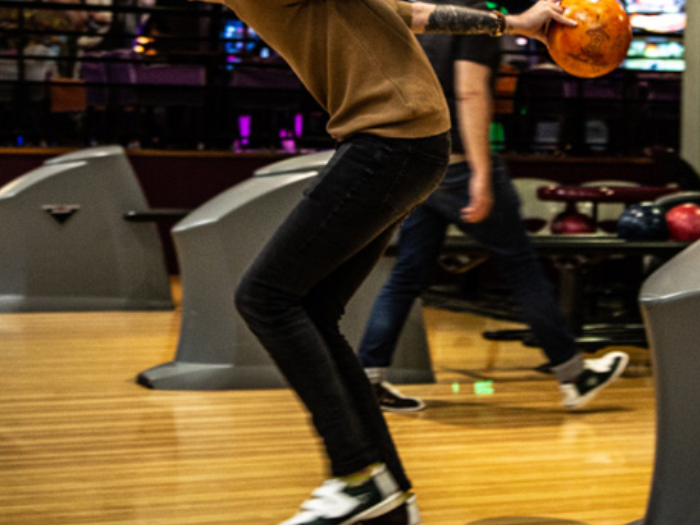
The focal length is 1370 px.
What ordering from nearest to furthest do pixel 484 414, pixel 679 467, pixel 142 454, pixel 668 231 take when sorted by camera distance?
1. pixel 679 467
2. pixel 142 454
3. pixel 484 414
4. pixel 668 231

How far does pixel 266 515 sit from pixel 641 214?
2897 mm

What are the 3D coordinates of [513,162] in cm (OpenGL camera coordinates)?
(119, 73, -1004)

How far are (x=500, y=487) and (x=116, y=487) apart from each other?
923 millimetres

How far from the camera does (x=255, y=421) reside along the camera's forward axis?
4159 millimetres

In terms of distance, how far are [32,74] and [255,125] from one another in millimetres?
2993

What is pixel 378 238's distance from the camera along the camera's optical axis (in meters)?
2.79

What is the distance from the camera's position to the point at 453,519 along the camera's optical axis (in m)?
3.02

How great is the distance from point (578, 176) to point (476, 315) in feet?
9.51

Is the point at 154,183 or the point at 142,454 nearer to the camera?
the point at 142,454

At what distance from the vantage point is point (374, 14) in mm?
2548

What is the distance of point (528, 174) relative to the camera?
389 inches

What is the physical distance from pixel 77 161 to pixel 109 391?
2.47 m

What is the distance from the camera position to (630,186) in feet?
22.4

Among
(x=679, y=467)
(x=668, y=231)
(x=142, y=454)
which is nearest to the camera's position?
(x=679, y=467)

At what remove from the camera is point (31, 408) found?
436 cm

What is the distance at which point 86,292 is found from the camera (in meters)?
7.12

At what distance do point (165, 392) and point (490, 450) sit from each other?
4.44 feet

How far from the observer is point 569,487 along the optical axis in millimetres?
3353

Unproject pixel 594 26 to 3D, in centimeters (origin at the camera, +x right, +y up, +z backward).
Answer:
(50, 48, -279)

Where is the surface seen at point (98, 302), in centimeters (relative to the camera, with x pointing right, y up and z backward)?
(-131, -21, -714)

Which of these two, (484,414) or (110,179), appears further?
(110,179)

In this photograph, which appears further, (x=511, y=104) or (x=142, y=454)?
(x=511, y=104)
